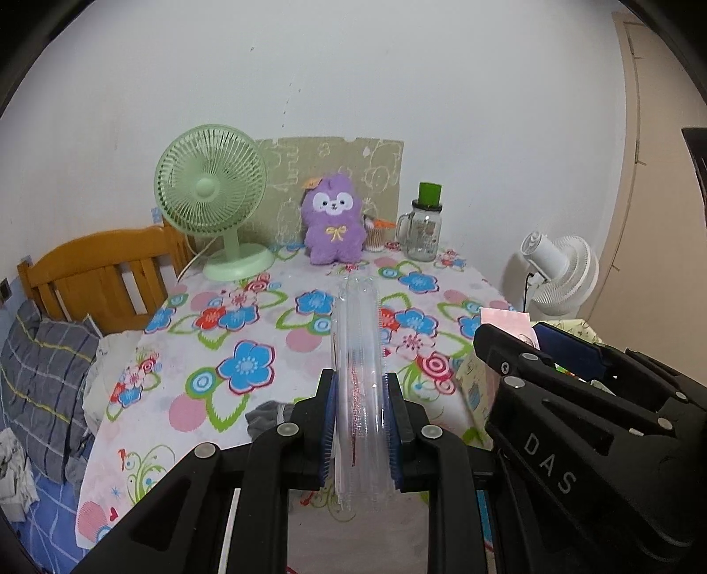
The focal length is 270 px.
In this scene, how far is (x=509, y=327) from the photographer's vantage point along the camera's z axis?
0.138 metres

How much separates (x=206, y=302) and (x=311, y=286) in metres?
0.209

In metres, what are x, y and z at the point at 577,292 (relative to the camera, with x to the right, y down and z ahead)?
(0.645, -0.048, 0.600)

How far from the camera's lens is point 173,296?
1.555ft

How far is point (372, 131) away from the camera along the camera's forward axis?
0.569 metres

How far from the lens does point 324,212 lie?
57.0 cm

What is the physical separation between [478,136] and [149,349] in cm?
91.3

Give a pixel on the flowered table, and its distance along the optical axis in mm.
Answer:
[247,326], 412 mm

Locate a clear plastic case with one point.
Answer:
(358, 352)

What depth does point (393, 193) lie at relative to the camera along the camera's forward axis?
67.3 cm

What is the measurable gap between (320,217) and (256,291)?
21.4 cm

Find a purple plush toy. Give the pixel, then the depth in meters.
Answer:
(334, 224), 0.570 meters

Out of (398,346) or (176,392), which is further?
(398,346)

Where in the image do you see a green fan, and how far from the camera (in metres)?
(211,194), 0.387 metres

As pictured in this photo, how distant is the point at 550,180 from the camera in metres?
0.695

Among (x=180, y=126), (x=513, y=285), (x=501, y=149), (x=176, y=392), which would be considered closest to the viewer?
(x=176, y=392)

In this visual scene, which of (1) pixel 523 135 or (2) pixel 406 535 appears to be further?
(1) pixel 523 135

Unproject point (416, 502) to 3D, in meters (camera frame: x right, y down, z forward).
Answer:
(0.057, 0.184, 0.206)

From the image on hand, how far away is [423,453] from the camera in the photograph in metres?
0.070

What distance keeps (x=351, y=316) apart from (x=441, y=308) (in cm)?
38.8

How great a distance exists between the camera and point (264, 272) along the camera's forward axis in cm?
56.5
